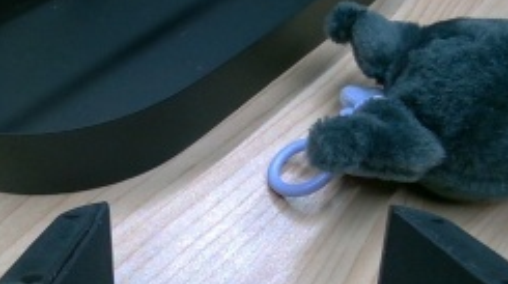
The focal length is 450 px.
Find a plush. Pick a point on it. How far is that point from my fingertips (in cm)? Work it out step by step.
Where the fingertips would meet: pixel (241, 239), depth ≈ 11.4 cm
Plush: pixel (469, 129), depth ≈ 13.5 cm
Ahead = object depth − fingertip depth = 13.5 − 11.4 = 2.1 cm
Right of the fingertips ≈ 7.1 cm
Down from the fingertips ≈ -3.2 cm
Straight-line distance = √(ahead² + right² + down²) = √(2.1² + 7.1² + (-3.2)²) = 8.1 cm
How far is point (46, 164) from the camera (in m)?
0.159
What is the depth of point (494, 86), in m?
0.133
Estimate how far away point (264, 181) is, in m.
0.172
